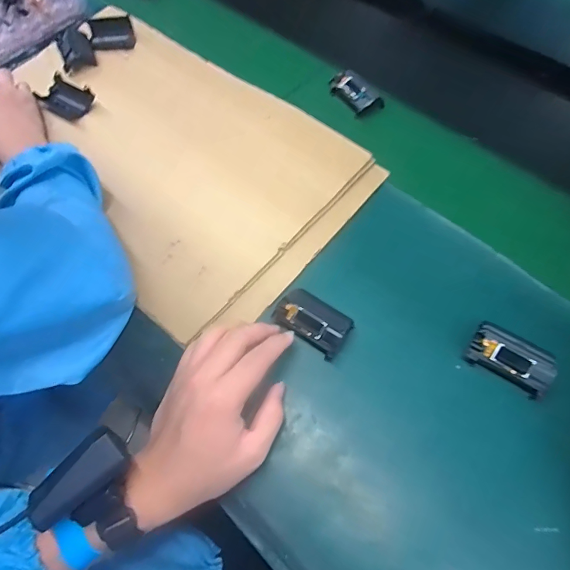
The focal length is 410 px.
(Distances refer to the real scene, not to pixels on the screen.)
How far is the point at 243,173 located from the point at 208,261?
4.89 inches

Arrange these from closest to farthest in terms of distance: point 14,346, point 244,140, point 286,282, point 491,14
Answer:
point 14,346 < point 286,282 < point 244,140 < point 491,14

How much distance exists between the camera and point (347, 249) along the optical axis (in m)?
0.45

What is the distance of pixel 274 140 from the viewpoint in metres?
0.51

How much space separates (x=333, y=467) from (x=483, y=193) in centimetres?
59.0

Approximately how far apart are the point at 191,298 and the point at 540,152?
1040 mm

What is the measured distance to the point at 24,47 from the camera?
0.63m

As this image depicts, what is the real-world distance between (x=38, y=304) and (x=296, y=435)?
0.784 feet

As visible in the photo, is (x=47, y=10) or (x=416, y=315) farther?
(x=47, y=10)

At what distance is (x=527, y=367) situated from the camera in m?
0.36

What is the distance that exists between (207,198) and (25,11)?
18.23 inches

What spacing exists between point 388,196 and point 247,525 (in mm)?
355

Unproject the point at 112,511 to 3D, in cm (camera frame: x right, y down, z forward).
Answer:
(-12.7, 16.7, 30.5)

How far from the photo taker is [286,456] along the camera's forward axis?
0.36 metres

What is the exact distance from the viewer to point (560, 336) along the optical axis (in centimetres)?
37.7

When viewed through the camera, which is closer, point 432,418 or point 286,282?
point 432,418

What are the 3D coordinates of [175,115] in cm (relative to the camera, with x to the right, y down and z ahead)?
(-14.5, -22.5, 55.0)

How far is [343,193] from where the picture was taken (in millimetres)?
463

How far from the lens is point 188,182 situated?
1.623 ft

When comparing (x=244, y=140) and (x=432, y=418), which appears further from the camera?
(x=244, y=140)

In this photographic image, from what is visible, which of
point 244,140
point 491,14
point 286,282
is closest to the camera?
point 286,282

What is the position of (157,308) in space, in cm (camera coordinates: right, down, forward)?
(-13.0, 2.3, 41.9)

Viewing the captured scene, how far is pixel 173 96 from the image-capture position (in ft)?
1.85
